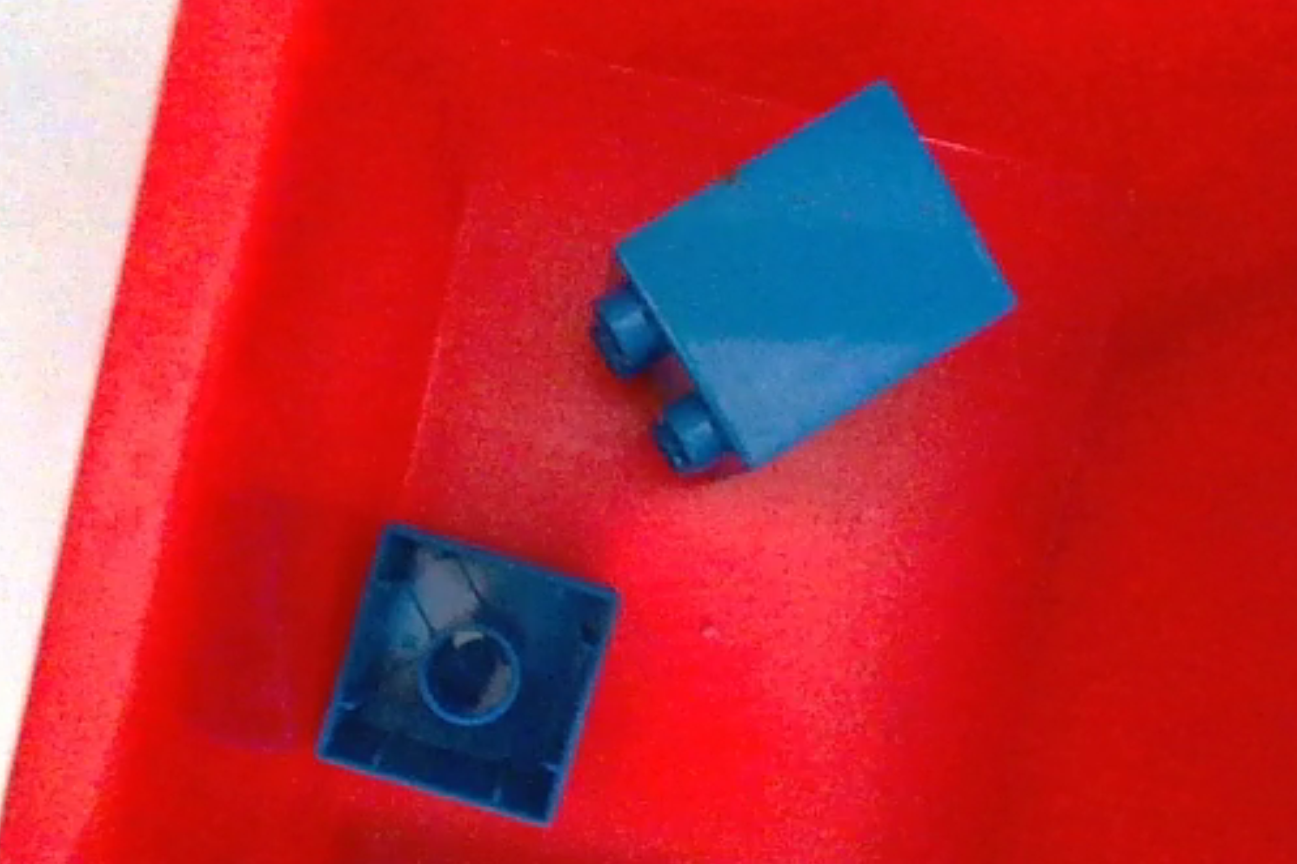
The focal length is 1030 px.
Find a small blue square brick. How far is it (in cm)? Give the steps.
Position in the image: (465, 682)
Opposite edges: (432, 792), (504, 560)
Apparent size = √((504 - 432)² + (792 - 560)²) = 243 px
Real size ≈ 3.2 cm
Depth = focal length · real size / apparent size = 1030 · 3.2 / 243 = 13.6 cm
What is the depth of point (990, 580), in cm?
15.2
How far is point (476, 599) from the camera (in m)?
0.142
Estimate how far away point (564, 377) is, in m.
0.149
